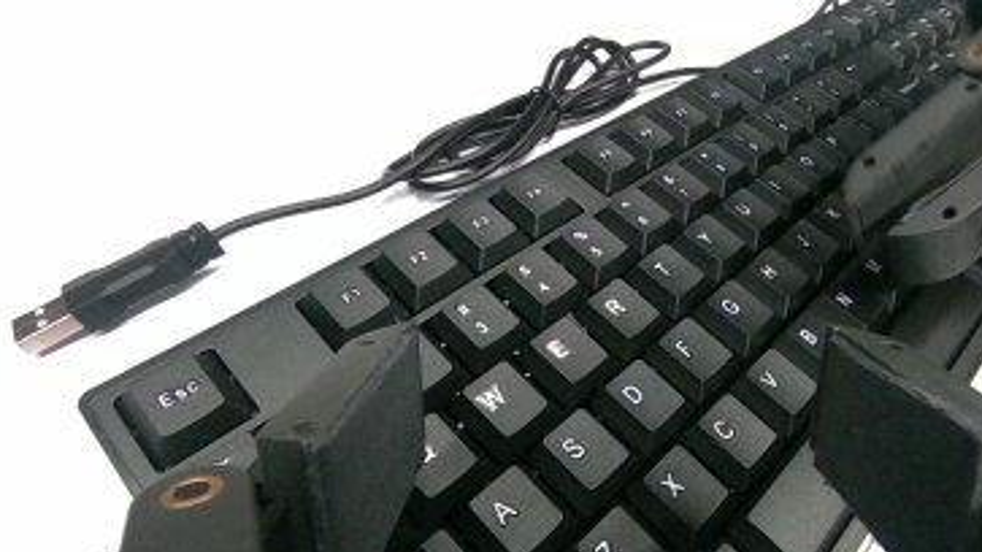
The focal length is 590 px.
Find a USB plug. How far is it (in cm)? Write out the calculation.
Pixel: (104, 296)
Edges: (106, 270), (129, 316)
Apparent size = sqrt((129 - 106)^2 + (316 - 270)^2) = 51 px
Real size ≈ 1.2 cm
Depth = focal length * real size / apparent size = 590 * 1.2 / 51 = 13.9 cm
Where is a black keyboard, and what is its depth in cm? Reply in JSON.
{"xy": [626, 288], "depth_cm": 14.6}
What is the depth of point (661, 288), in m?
0.148
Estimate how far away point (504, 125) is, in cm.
20.4
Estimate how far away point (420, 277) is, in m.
0.137
